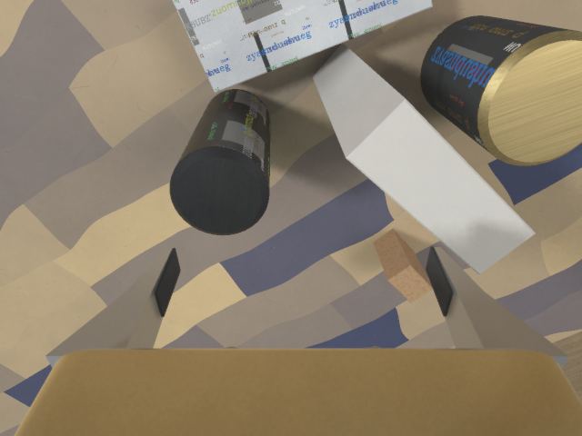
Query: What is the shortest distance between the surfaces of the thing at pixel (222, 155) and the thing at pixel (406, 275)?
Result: 5.8 inches
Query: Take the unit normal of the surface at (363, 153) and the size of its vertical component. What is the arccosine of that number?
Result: 1 degree
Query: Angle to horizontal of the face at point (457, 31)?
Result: 90 degrees
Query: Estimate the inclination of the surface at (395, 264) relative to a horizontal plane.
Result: 90 degrees
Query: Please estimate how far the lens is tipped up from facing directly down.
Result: 31 degrees
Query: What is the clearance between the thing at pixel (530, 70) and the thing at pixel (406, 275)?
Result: 4.5 inches
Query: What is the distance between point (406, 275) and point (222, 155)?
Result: 8.2 inches
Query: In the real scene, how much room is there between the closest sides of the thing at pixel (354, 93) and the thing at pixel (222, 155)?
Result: 1.7 inches
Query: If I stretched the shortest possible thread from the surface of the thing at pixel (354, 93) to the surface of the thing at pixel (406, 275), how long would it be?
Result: 3.0 inches
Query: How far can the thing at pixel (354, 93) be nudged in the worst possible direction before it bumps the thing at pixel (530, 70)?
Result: 0.6 inches
